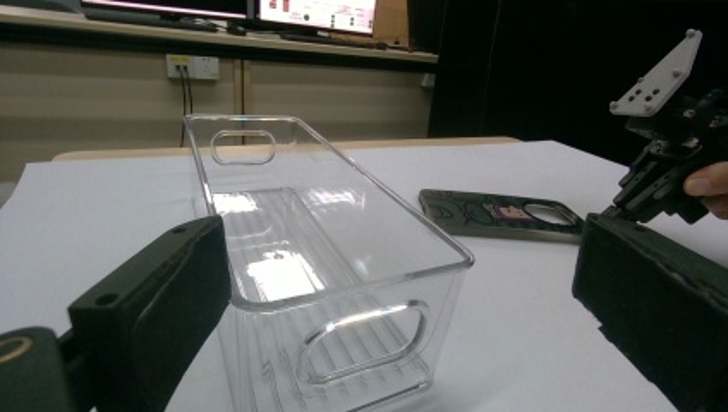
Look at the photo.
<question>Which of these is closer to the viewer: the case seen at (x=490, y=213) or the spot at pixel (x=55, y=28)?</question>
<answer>The closer one is the case seen at (x=490, y=213).</answer>
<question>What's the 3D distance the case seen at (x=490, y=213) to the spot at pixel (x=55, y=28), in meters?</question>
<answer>Around 1.041 m.</answer>
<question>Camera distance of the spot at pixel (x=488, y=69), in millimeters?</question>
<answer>About 1527 mm from the camera.</answer>
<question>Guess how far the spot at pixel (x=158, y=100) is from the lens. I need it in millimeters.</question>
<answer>About 1319 mm.</answer>
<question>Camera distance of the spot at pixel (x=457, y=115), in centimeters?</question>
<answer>The depth is 160.0 cm.</answer>
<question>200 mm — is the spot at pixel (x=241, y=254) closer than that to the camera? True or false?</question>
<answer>False.</answer>
